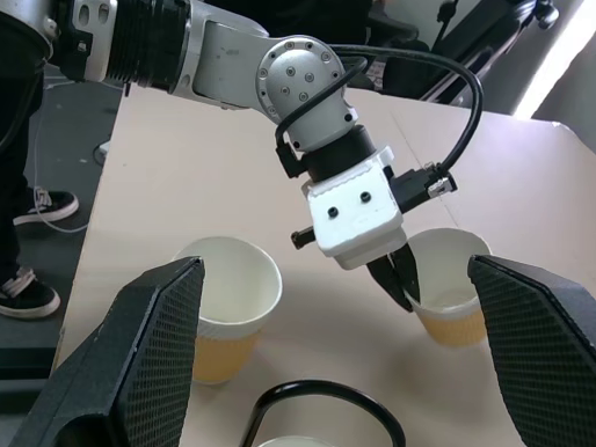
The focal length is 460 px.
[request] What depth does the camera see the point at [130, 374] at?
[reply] about 62mm
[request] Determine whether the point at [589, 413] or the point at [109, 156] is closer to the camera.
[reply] the point at [589, 413]
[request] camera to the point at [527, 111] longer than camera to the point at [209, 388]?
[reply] yes
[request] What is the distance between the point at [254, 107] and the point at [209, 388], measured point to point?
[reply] about 202mm
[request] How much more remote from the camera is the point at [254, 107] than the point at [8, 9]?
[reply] about 83mm
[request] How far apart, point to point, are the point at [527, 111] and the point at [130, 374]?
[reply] about 1381mm
